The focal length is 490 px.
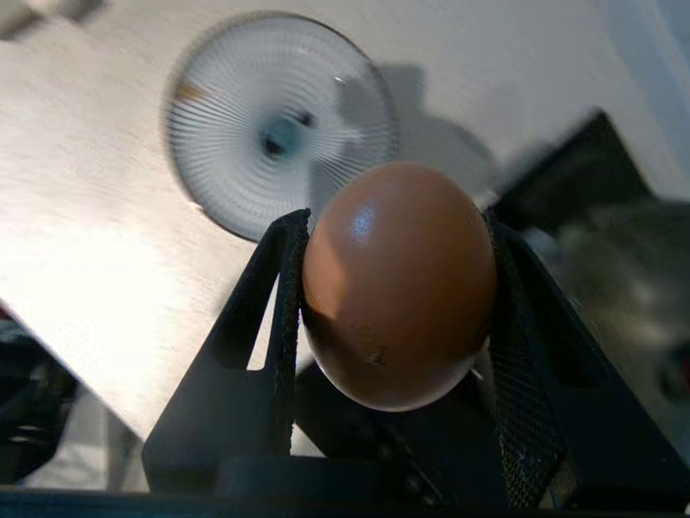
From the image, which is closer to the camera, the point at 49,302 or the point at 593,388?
the point at 593,388

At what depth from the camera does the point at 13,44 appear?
1.139ft

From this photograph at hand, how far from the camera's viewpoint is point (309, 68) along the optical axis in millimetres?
387

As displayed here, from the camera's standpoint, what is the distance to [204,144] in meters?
0.38

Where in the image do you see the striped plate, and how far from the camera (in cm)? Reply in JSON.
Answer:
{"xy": [240, 120], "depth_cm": 38.8}

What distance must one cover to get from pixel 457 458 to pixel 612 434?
1.431 feet

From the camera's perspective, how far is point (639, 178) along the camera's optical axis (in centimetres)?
48.1

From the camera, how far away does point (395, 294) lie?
3.55 inches

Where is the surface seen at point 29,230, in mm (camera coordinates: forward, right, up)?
(369, -242, 22)

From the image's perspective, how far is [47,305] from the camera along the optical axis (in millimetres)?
378

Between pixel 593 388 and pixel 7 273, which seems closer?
pixel 593 388

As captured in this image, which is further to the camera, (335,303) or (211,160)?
(211,160)

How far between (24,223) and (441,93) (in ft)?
1.17

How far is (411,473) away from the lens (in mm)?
456

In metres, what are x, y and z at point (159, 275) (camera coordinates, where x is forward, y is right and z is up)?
(0.395, -0.153, -0.013)

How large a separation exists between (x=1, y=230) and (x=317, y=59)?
276mm

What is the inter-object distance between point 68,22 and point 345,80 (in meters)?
0.21

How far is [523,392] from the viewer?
83 mm
